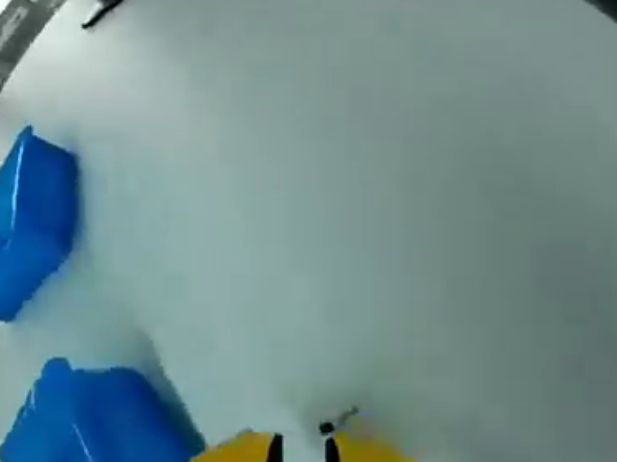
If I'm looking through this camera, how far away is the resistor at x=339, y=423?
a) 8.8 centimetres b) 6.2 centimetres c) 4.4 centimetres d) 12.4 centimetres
d
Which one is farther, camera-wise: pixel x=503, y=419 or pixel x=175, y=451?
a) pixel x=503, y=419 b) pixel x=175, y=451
b
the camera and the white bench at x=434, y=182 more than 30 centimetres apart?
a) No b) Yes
a
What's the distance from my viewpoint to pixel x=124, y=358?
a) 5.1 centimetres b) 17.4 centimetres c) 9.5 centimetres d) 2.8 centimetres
b
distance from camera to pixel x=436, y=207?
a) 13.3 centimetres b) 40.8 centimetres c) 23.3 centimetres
a
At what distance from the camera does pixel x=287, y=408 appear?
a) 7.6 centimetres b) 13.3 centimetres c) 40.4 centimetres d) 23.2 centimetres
b
